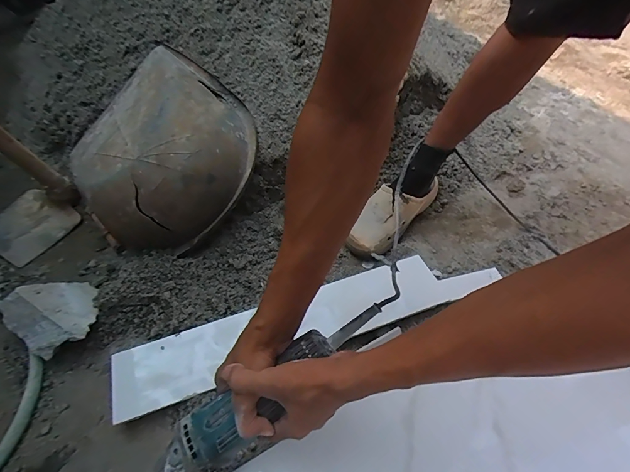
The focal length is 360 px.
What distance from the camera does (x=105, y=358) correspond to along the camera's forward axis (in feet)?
2.06

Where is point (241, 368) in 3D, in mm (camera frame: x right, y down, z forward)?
(-75, 134, 365)

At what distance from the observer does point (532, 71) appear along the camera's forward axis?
2.019 ft

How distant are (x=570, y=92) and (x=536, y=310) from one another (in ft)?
4.22

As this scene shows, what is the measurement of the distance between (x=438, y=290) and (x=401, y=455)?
1.050 ft

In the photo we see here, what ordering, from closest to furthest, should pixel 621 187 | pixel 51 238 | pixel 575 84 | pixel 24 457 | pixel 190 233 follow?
pixel 24 457
pixel 190 233
pixel 51 238
pixel 621 187
pixel 575 84

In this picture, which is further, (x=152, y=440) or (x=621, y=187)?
(x=621, y=187)

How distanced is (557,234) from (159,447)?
2.851 feet

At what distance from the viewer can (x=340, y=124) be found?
31.0cm

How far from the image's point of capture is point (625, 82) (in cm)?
120.9

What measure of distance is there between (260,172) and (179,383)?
1.401ft

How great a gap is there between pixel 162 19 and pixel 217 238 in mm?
508

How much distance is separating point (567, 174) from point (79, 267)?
3.816 ft

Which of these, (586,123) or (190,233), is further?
(586,123)

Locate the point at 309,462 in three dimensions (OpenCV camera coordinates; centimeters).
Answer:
(-0.7, 29.5, 46.7)

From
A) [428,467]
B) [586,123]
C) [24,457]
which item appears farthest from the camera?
[586,123]

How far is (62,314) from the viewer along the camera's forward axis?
605mm

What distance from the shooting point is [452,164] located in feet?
3.01

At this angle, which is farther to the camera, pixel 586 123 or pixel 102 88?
pixel 586 123

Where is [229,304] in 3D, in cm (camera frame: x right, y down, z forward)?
(-16.4, 13.0, 68.9)

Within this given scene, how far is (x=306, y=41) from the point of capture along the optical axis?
755mm

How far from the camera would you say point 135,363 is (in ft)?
1.93

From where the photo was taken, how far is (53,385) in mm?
596
